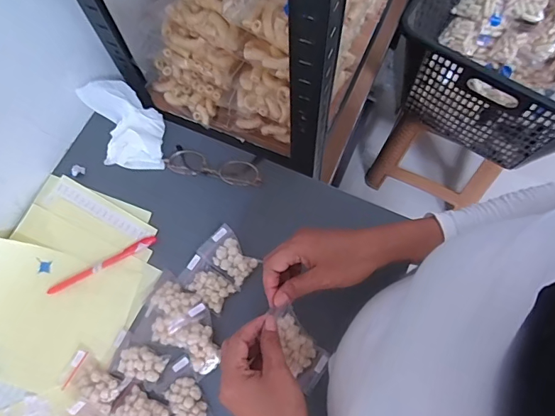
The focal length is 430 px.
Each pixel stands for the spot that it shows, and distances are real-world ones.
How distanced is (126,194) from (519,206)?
0.470m

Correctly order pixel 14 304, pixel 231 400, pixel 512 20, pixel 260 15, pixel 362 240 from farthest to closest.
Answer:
pixel 512 20
pixel 14 304
pixel 260 15
pixel 362 240
pixel 231 400

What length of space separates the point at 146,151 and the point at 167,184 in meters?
0.055

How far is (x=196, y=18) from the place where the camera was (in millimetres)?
524

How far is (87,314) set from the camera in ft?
1.726

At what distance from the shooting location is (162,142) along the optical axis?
58.9 cm

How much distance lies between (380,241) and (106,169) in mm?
394

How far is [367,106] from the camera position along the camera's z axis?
1.370 metres

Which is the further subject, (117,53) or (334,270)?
(117,53)

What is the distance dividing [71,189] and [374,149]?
48.54 inches

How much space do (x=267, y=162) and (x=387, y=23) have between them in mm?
773

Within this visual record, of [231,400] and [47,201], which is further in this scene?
[47,201]

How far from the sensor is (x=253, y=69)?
20.79 inches

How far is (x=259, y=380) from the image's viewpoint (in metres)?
0.380

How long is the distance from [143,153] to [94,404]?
0.311 meters

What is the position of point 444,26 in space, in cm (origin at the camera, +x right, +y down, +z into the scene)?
(41.2, -44.7, 105.6)

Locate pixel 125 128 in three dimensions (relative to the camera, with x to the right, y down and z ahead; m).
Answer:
(-0.207, -0.108, 0.586)

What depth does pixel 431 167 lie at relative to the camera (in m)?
1.487

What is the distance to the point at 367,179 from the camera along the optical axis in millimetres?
1473

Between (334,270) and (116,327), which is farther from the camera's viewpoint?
(116,327)

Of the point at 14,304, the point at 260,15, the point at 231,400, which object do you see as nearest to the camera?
the point at 231,400

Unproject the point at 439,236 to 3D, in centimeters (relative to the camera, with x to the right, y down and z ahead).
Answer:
(15.4, 2.7, 40.6)

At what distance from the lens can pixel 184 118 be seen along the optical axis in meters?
0.648
